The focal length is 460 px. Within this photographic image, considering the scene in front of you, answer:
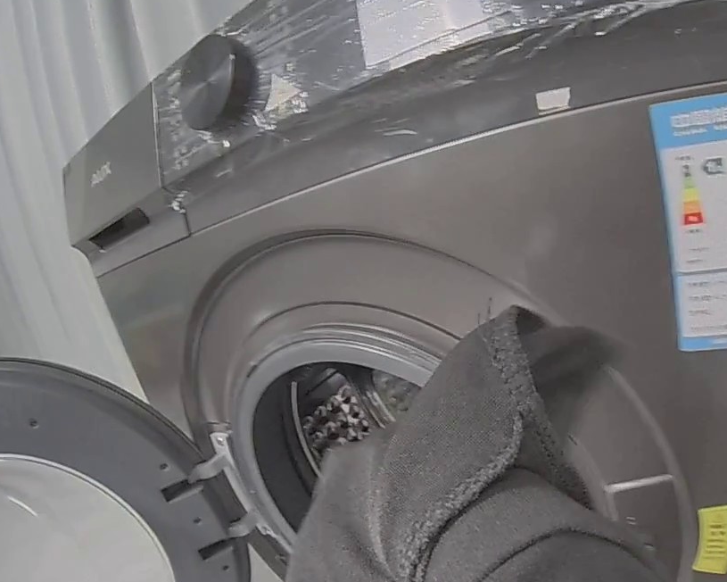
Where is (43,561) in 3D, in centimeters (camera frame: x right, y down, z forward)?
(-33.6, 25.9, 38.0)

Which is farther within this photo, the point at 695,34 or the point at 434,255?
the point at 434,255

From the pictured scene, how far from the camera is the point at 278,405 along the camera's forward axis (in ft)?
1.45

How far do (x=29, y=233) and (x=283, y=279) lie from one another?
1958mm

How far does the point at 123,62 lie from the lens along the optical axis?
1.14 metres

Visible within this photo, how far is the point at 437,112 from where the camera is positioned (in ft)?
0.70

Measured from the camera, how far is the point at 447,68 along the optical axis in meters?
0.20

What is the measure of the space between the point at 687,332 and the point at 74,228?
1.741ft

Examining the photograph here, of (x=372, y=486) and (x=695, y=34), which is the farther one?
(x=695, y=34)

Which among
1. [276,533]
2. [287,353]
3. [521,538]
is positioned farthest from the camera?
[276,533]

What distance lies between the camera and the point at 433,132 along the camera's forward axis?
0.717 ft

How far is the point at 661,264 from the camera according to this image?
178 mm

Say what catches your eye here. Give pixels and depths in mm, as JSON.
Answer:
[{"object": "garment", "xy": [468, 502], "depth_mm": 80}]

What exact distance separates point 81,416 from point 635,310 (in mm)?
451

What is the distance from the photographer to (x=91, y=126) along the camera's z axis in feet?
4.19

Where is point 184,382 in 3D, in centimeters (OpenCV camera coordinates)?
(-17.8, 8.7, 44.4)

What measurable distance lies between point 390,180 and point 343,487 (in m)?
0.17

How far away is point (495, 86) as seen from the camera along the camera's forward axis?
0.20 m
